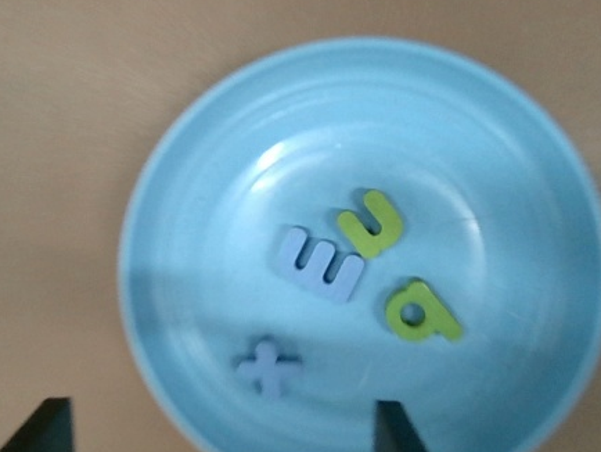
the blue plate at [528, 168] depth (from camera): 22.4 cm.
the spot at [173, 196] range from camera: 23.2 cm.
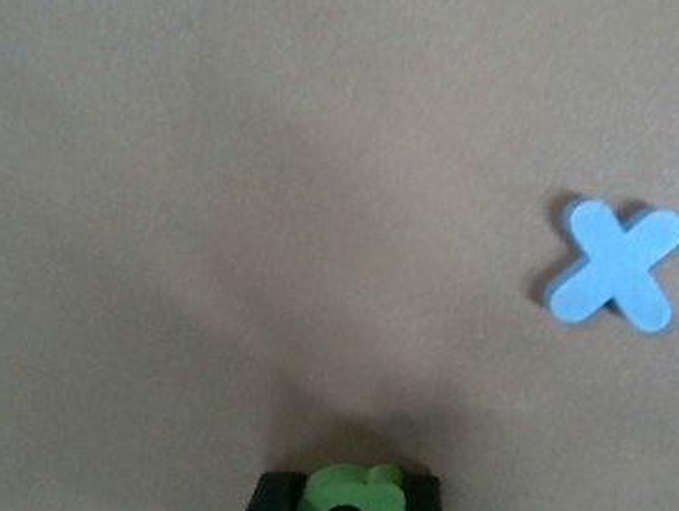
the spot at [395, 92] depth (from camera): 13.9 cm.
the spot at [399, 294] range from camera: 14.7 cm.
